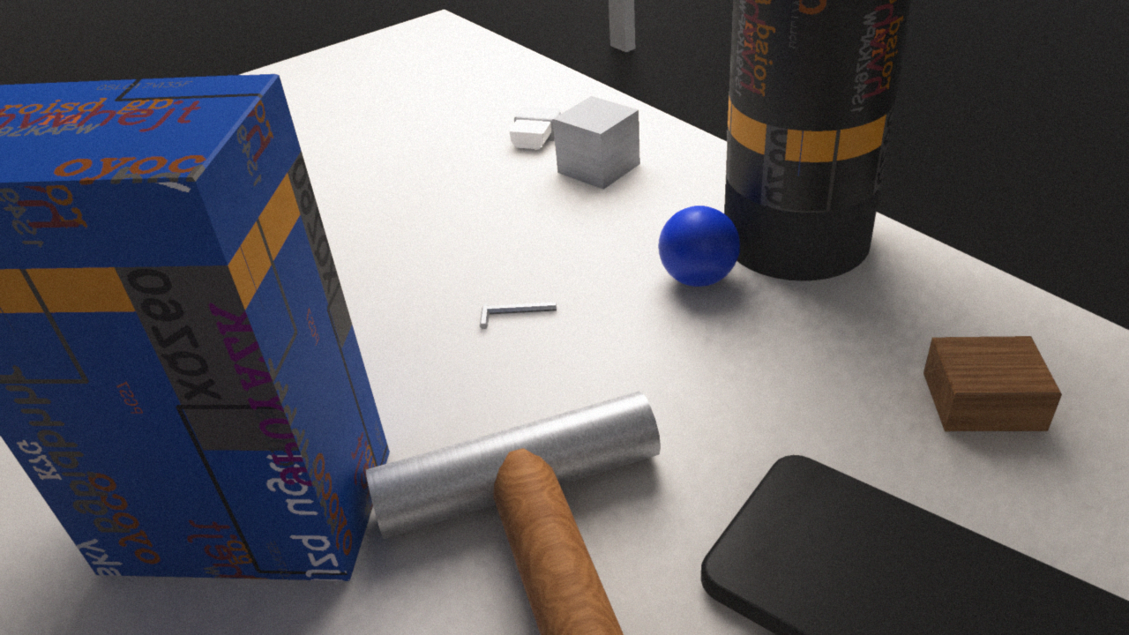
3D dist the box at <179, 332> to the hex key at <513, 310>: 8.0 inches
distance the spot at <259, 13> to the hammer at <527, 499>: 113.0 inches
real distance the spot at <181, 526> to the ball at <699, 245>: 9.8 inches
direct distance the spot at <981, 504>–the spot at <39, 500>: 14.6 inches
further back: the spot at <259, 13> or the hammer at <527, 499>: the spot at <259, 13>
